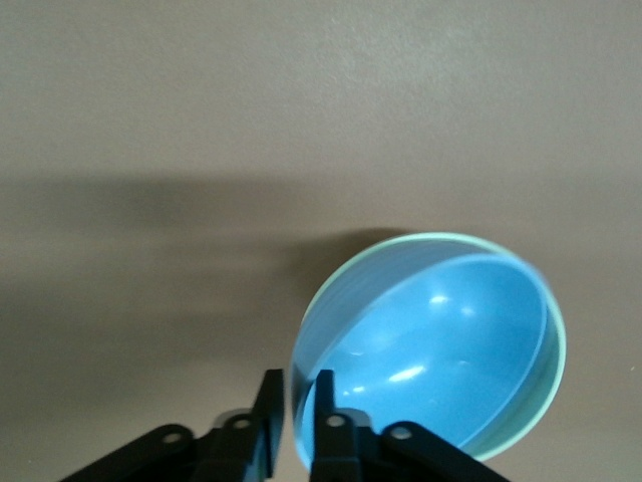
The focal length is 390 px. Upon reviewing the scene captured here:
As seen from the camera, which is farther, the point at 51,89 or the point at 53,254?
the point at 53,254

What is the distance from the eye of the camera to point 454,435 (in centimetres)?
20.7

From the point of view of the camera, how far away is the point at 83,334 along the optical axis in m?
0.237

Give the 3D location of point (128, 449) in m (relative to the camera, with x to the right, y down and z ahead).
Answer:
(-0.053, 0.055, 0.105)

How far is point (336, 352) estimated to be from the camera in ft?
0.713

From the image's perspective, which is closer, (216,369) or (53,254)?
(53,254)

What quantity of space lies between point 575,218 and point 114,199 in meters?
0.276

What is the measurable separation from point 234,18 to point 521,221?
0.200 metres

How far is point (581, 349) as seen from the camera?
27.7 centimetres

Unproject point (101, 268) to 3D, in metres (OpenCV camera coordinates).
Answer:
(-0.130, 0.014, 0.225)

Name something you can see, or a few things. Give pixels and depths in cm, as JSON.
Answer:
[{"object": "green bowl", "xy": [557, 331], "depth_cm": 21.6}]

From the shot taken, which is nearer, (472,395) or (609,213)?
(472,395)

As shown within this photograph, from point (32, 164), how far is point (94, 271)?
0.214ft

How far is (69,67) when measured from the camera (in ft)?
0.631

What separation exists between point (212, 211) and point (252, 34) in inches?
3.74

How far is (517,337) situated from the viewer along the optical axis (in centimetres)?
21.1

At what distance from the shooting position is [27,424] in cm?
25.2

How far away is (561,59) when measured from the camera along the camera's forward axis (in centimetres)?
21.3
